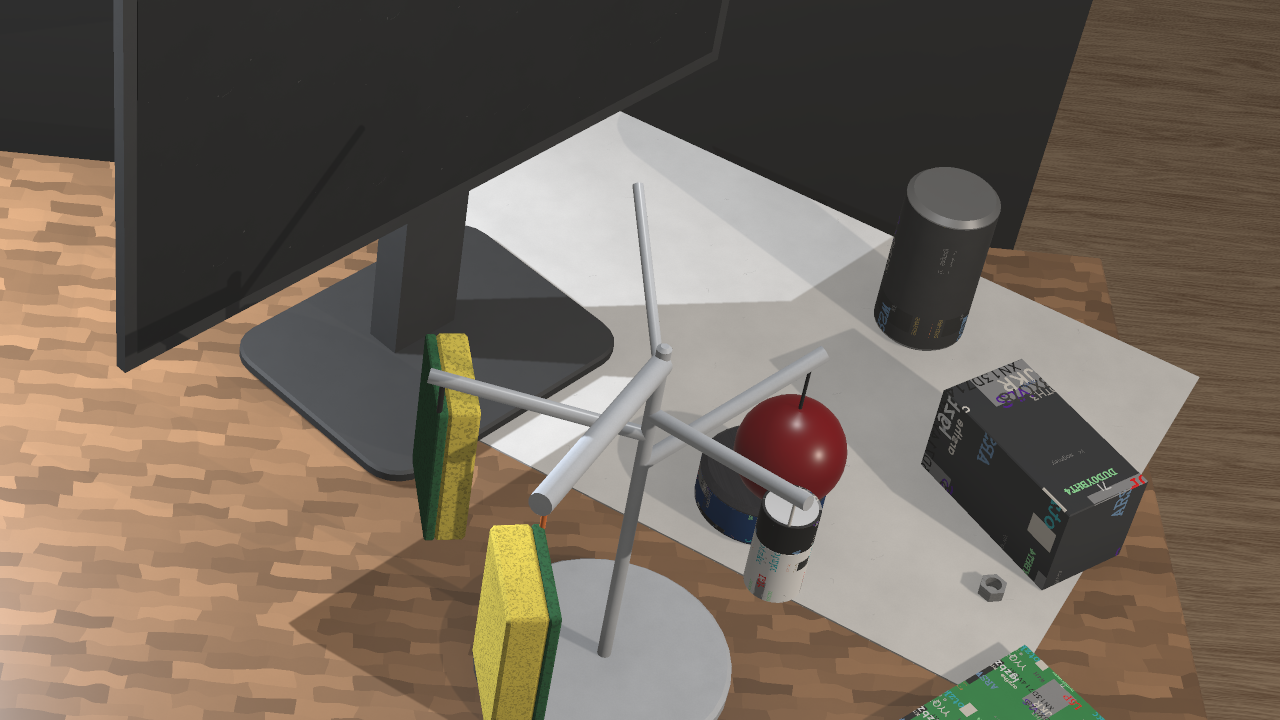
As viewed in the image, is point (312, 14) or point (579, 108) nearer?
point (312, 14)

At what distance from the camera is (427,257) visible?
1626 millimetres

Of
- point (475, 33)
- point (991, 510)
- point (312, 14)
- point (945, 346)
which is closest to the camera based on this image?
point (312, 14)

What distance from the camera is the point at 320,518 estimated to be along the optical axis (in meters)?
1.561

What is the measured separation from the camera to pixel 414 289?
5.369 feet

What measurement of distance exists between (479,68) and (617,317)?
0.887 ft

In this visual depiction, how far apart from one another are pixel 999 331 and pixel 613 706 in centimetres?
47.9

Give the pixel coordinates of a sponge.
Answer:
(445, 441)

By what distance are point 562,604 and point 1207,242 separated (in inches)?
67.24

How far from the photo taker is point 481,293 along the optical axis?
5.643 ft

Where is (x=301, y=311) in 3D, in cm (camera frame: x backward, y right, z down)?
(-168.1, -23.2, -3.3)

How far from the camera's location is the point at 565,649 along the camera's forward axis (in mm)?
1492

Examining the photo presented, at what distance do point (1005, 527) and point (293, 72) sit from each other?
1.833ft

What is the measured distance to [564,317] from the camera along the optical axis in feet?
5.622

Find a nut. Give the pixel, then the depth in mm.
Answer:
(994, 583), 1594 mm

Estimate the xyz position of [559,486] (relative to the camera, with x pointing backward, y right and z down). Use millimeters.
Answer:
(-1217, -40, 63)

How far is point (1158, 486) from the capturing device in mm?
2696

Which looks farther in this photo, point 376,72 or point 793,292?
point 793,292

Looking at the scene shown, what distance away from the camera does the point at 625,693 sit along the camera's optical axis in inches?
58.01
